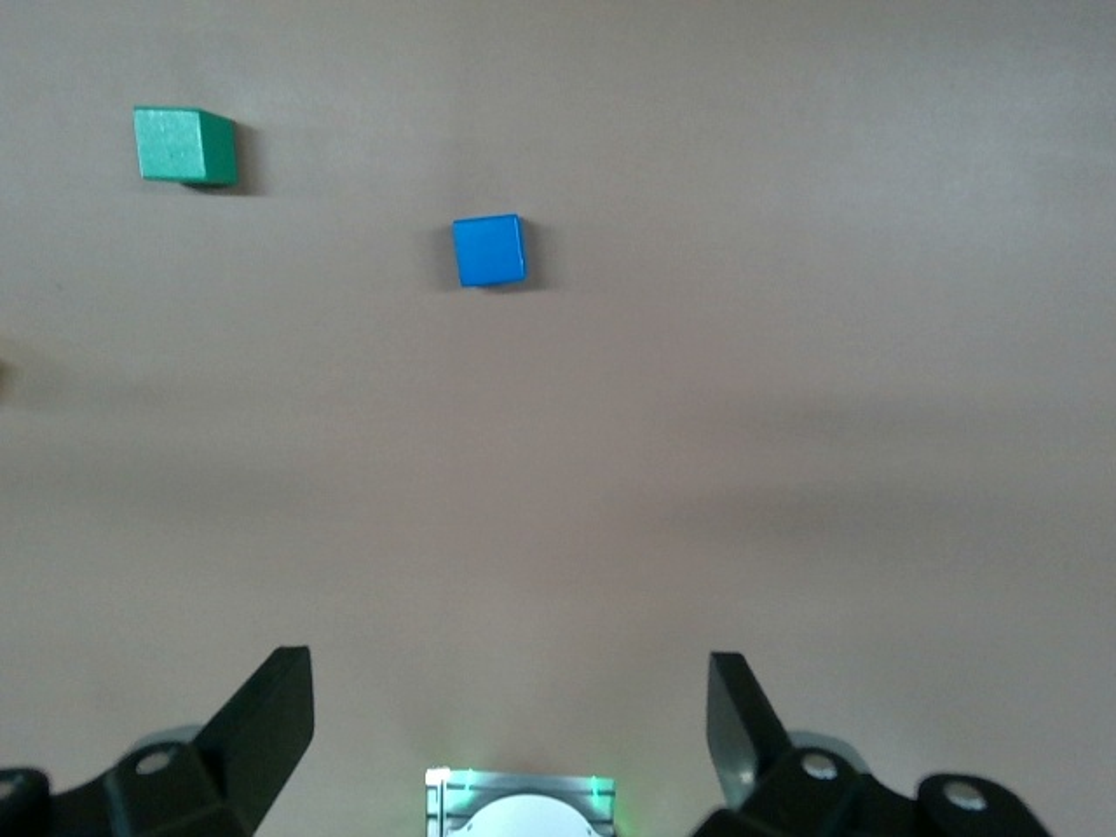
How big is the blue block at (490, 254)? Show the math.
Physical span ≈ 5.0 cm
Opposite edges: (485, 216), (494, 284)
Span in the image = √((494 - 485)² + (284 - 216)²) = 69 px
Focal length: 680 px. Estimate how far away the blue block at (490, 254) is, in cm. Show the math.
Distance from the camera = focal length × physical span / span in the image = 680 × 5.0 / 69 = 49.3 cm
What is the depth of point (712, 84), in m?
0.52
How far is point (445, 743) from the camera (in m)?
0.69
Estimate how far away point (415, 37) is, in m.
0.51
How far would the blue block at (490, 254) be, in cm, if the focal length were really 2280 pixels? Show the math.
Distance from the camera = focal length × physical span / span in the image = 2280 × 5.0 / 69 = 165.2 cm
